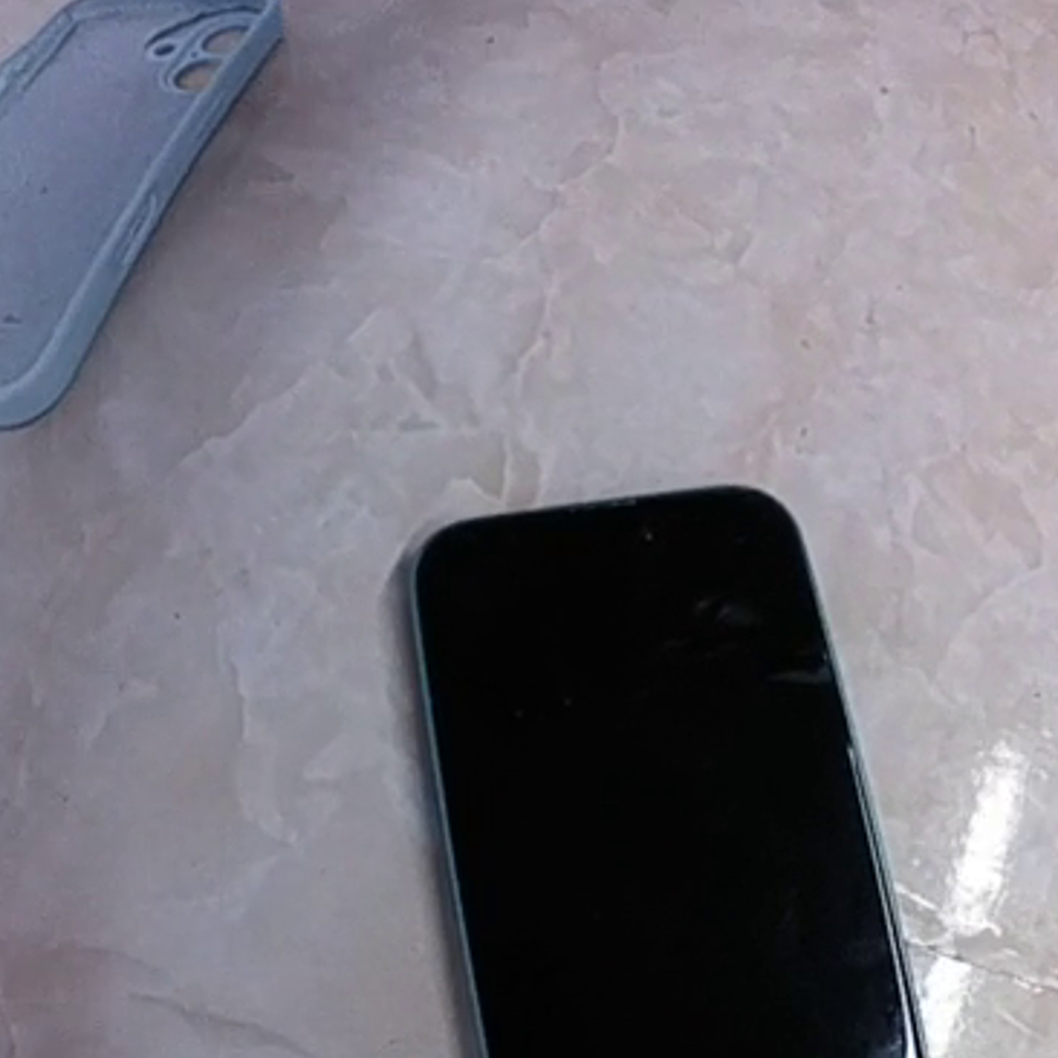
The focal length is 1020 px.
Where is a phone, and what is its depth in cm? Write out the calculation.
Position in the image: (695, 1007)
Endpoints: (467, 954), (882, 875)
Size in the image = √((882 - 467)² + (954 - 875)²) = 422 px
Physical size ≈ 7.1 cm
Depth = focal length × physical size / size in the image = 1020 × 7.1 / 422 = 17.2 cm
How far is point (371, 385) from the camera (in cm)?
20.0
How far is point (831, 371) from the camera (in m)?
0.210
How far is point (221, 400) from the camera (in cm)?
19.6
